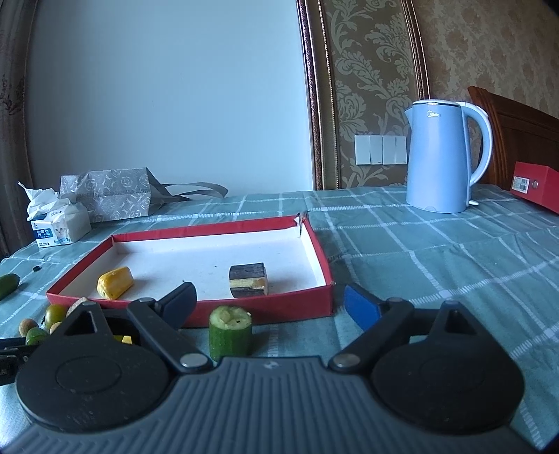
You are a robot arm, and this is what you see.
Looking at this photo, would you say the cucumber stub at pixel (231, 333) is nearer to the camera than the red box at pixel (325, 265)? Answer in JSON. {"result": true}
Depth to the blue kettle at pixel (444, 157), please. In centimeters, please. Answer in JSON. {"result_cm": 42.9}
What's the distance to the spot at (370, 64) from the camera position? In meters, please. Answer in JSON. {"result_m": 0.642}
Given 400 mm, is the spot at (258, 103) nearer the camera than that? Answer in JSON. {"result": false}
